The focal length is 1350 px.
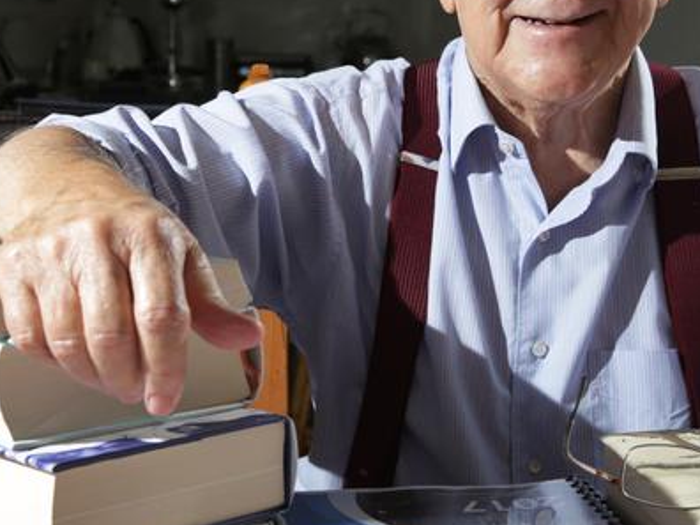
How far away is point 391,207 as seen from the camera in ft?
4.21

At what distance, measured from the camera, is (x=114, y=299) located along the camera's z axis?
73cm

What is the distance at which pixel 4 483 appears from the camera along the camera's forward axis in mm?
723

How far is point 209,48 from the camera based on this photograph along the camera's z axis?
5.57m

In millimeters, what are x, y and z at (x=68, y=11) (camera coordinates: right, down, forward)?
(-1131, -1009, 5480)

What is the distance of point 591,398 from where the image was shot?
1239mm

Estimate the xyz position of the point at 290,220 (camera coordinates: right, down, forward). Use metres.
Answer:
(-0.06, -0.04, 1.31)

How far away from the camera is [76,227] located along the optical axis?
0.76 m

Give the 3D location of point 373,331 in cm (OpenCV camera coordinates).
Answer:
(2, 7, 131)

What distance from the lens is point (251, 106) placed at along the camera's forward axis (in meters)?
1.31

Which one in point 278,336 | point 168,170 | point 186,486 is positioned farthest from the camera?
point 278,336

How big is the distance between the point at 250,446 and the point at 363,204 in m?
0.55

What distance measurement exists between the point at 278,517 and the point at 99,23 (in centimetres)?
474

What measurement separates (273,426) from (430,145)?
0.56 meters

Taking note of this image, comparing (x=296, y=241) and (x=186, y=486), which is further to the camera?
(x=296, y=241)

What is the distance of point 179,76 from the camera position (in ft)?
17.2

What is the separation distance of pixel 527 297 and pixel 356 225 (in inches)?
7.1

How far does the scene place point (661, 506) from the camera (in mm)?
803

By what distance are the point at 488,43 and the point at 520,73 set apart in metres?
0.05

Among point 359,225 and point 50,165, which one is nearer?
point 50,165

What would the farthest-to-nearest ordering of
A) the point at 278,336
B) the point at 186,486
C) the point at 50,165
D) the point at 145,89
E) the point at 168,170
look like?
the point at 145,89 > the point at 278,336 > the point at 168,170 > the point at 50,165 > the point at 186,486

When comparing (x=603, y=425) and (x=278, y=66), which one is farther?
(x=278, y=66)

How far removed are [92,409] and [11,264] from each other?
91 millimetres
